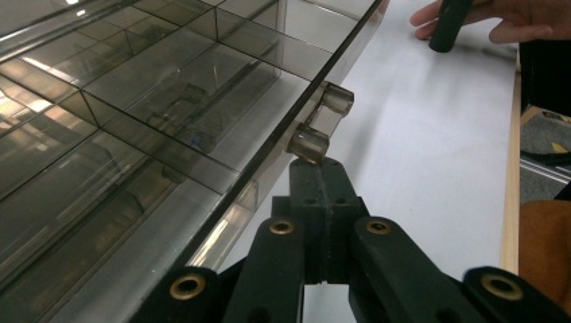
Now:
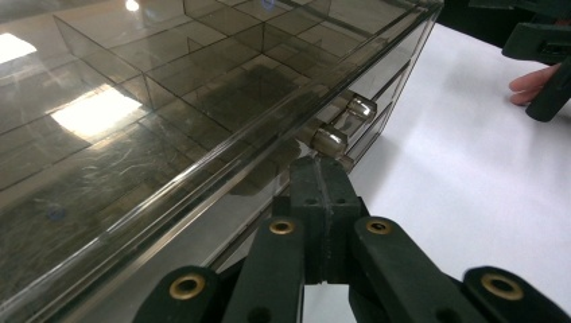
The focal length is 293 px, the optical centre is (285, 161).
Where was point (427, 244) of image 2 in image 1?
hidden
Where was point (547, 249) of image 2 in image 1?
[428, 162]
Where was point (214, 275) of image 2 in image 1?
on the gripper
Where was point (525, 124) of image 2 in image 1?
[426, 56]
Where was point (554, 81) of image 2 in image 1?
[445, 11]
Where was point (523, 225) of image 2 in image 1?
[409, 144]
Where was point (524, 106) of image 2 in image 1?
[427, 41]
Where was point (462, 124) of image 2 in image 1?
[364, 62]
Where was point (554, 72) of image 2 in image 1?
[442, 2]
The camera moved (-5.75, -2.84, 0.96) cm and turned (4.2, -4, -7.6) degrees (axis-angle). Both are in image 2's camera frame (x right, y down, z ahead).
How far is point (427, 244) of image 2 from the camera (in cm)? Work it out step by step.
In image 1: hidden, so can't triangulate
Estimated depth ~ 18.2 cm
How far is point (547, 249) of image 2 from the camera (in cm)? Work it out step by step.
In image 1: (428, 162)
Lens distortion: small
With the camera's turn undone = (428, 162) rotated by (-4.2, 4, 7.6) degrees = (452, 205)
Disparity in x = 452 - 547 = -95 px
Pixels from centre = 452 - 285 = 167 px
Depth = (focal length * move right - pixels from centre * move ahead) / disparity = (293 * (-5.75) - 167 * 0.96) / (-95) = (-1684.75 - 160.32) / (-95) = -1845.07 / (-95) = 19.4 cm
